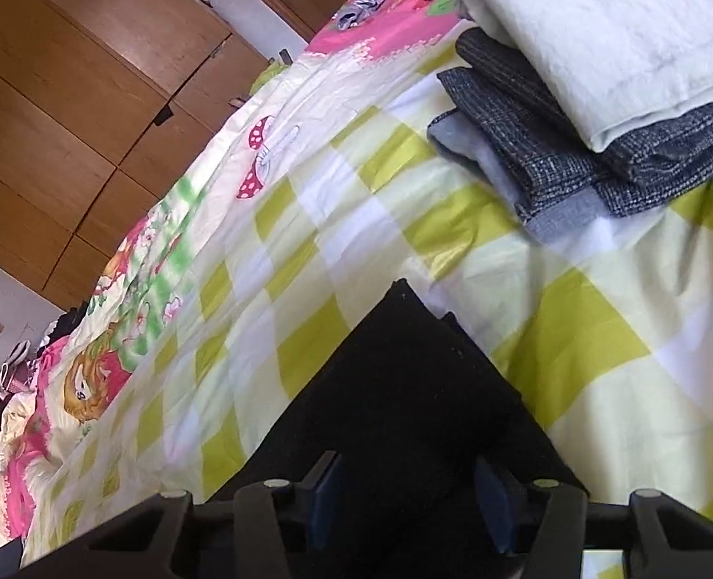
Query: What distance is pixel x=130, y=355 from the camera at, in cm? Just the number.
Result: 62.6
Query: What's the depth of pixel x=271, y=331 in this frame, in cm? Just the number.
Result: 32.7
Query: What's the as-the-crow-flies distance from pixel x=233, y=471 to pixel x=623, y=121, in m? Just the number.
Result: 0.293
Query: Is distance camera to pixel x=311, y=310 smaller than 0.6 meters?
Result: Yes.
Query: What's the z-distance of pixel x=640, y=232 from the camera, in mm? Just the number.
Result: 178
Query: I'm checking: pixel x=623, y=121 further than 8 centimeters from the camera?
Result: Yes.
